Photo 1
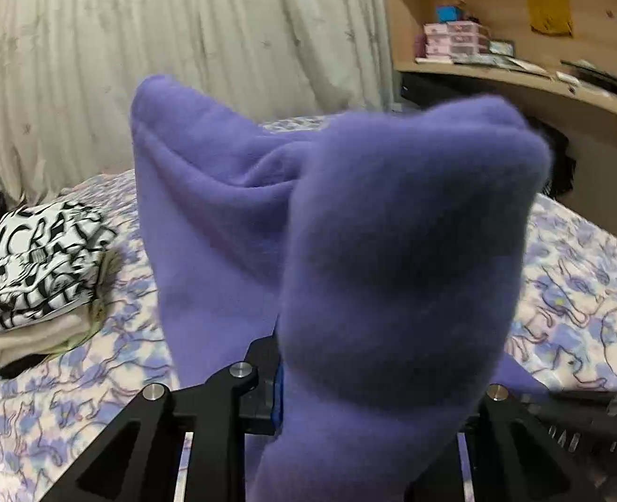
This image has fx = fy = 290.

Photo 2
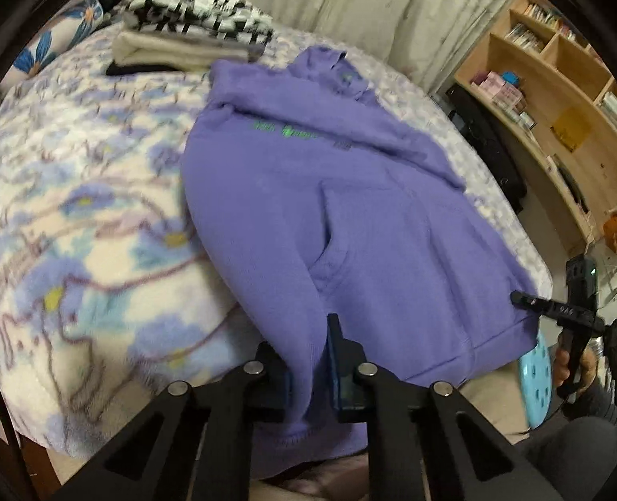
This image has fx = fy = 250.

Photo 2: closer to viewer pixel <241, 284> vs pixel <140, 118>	pixel <241, 284>
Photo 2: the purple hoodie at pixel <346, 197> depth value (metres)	0.218
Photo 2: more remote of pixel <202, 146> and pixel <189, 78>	pixel <189, 78>
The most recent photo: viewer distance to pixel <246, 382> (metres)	0.068
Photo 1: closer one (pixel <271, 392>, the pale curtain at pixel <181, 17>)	pixel <271, 392>
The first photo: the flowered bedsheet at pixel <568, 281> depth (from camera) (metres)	0.292
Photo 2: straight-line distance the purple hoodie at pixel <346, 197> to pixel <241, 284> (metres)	0.144
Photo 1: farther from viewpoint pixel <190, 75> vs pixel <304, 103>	pixel <304, 103>
